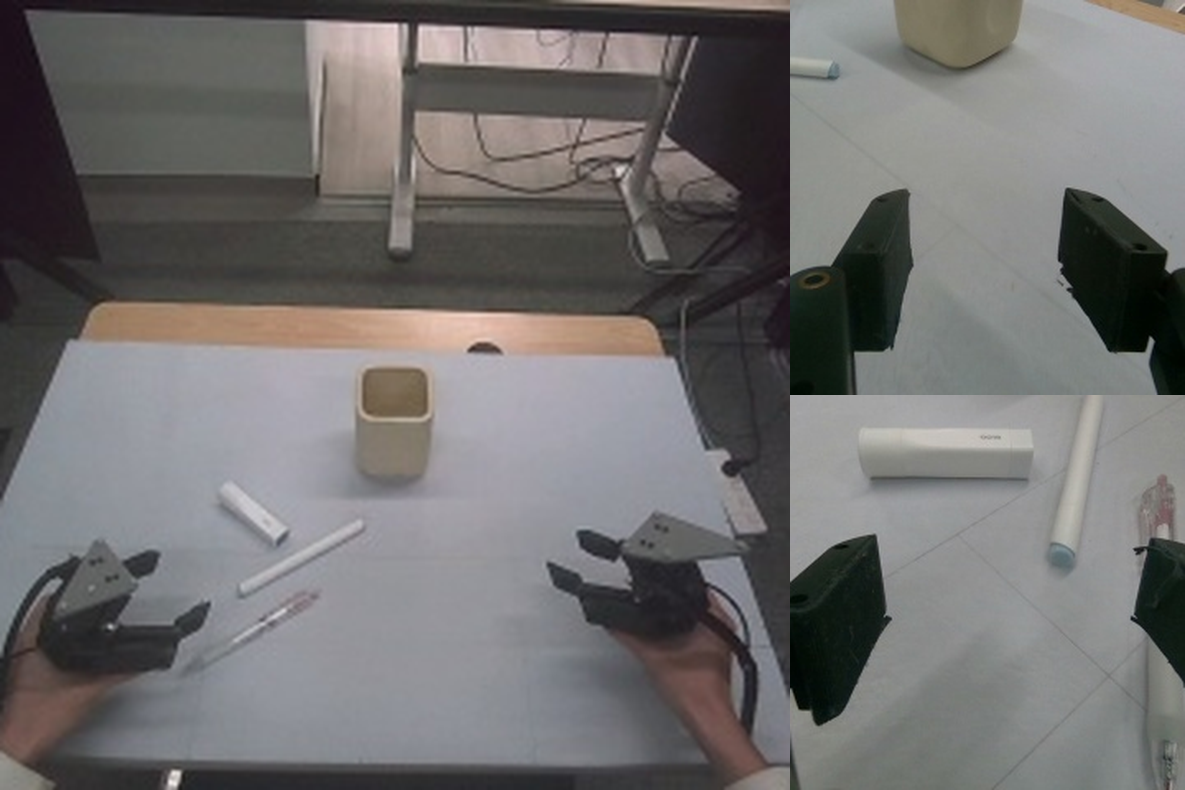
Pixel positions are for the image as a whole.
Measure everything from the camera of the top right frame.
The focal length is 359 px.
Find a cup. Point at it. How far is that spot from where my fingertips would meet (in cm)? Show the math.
Where the fingertips would meet: at (982, 217), depth ≈ 11.2 cm
Cup: at (960, 27), depth ≈ 24.4 cm
Forward = object depth - fingertip depth = 24.4 - 11.2 = 13.2 cm
Right of the fingertips ≈ -0.4 cm
Down from the fingertips ≈ -12.3 cm
Distance = √(forward² + right² + down²) = √(13.2² + (-0.4)² + (-12.3)²) = 18.0 cm
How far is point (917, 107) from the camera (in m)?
0.248
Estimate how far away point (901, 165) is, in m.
0.212
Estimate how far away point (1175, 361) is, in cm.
6.6
